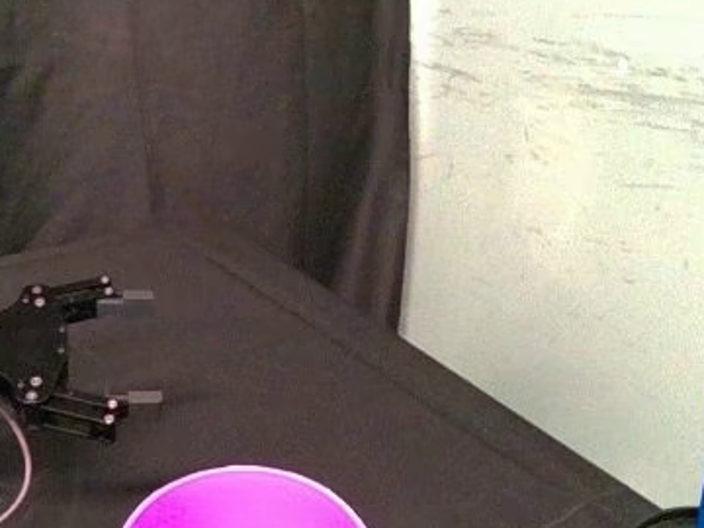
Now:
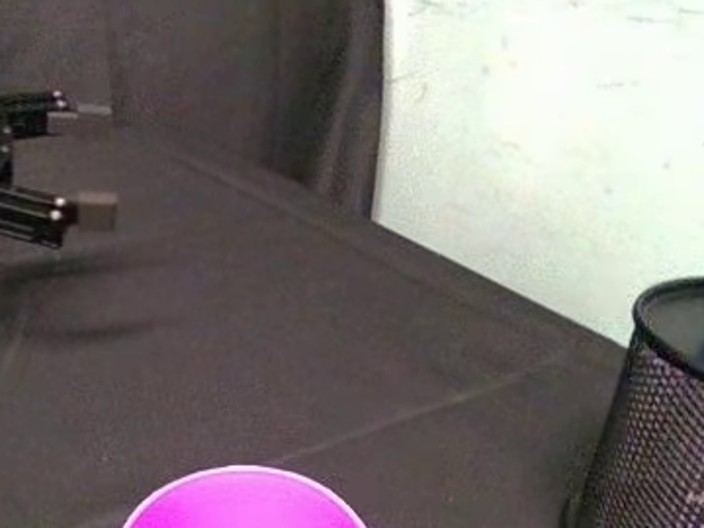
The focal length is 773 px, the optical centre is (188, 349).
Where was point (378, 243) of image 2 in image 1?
[406, 365]
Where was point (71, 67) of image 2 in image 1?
[111, 173]
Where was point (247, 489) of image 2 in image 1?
moved
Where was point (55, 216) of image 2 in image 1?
[109, 419]
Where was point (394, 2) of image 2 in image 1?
[418, 85]
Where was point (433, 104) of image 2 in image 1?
[460, 185]
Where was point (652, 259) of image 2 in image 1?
[676, 352]
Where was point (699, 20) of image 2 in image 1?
out of view
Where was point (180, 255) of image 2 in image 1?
[220, 386]
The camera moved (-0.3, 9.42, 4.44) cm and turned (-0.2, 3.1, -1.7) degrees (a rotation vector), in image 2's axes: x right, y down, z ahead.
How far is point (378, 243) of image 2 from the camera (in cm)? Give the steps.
Match in image 1: (406, 365)
Lens distortion: small
With the camera's turn undone = (406, 365) rotated by (0.2, -3.1, 1.7) degrees = (361, 368)
Disparity in y = 368 − 243 = 125 px
Pixels from centre = 368 − 349 = 19 px
Depth = (focal length × move down − pixels from centre × move ahead) / disparity = (773 × 9.42 − 19 × 4.44) / 125 = (7281.66 − 84.36) / 125 = 7197.3 / 125 = 57.6 cm
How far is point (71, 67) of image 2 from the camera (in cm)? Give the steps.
Match in image 1: (111, 173)
Lens distortion: small
With the camera's turn undone = (111, 173) rotated by (0.2, -3.1, 1.7) degrees = (74, 166)
Disparity in y = 166 − 67 = 99 px
Pixels from centre = 166 − 349 = -183 px
Depth = (focal length × move down − pixels from centre × move ahead) / disparity = (773 × 9.42 − (-183) × 4.44) / 99 = (7281.66 − (-812.52)) / 99 = 8094.18 / 99 = 81.8 cm
